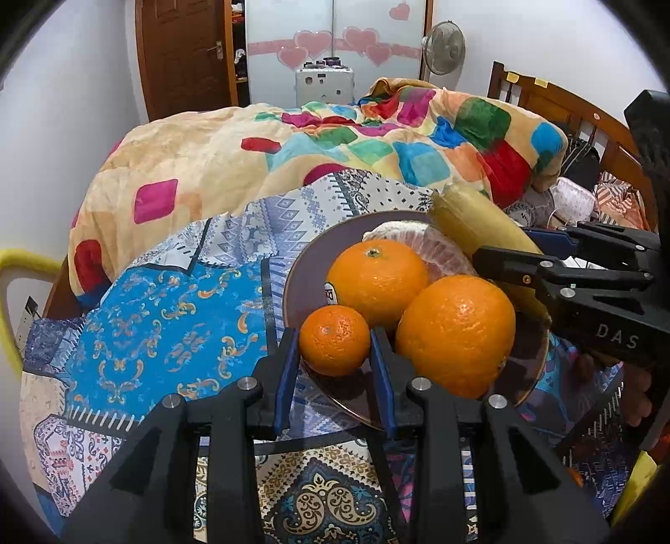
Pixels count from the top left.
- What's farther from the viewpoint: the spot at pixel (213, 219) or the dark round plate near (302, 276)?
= spot at pixel (213, 219)
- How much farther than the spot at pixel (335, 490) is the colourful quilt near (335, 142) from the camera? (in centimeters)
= 40.6
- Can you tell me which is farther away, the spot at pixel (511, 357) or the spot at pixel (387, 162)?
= spot at pixel (387, 162)
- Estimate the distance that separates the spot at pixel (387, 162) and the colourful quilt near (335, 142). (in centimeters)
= 14.0
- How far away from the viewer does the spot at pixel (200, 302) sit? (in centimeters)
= 17.9
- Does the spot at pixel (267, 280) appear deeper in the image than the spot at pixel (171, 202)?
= No
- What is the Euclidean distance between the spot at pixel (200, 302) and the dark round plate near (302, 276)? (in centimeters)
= 8.3
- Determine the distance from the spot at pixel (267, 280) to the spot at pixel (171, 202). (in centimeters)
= 28.8
